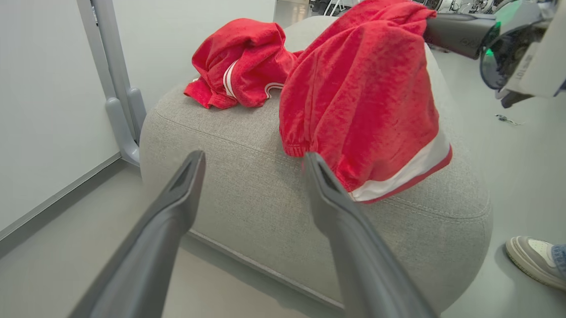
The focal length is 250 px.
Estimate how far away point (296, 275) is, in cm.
40.5
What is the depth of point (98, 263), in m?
0.494
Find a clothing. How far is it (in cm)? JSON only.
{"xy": [358, 114], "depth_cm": 22.2}
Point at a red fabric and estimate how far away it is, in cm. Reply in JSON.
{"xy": [245, 43], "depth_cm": 35.7}
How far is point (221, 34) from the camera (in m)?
0.365
